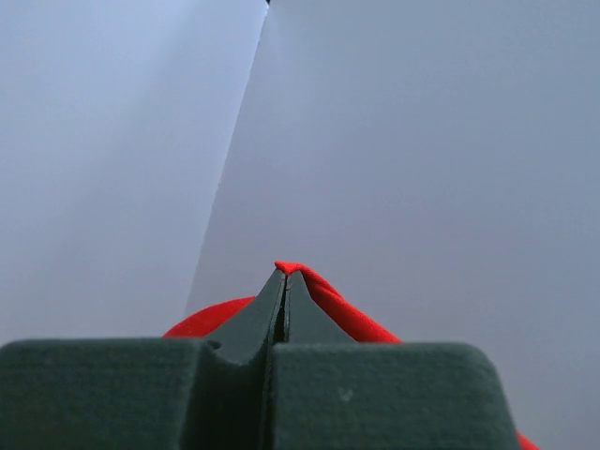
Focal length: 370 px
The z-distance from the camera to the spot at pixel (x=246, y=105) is 797 mm.
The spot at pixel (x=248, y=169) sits 803 mm from the camera.
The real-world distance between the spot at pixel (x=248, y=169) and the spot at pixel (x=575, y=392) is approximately 791 mm.
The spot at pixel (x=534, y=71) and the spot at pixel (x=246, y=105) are 557 mm apart.
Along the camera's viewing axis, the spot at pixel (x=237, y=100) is 834 mm out.
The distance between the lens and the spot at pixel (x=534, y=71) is 646 mm.
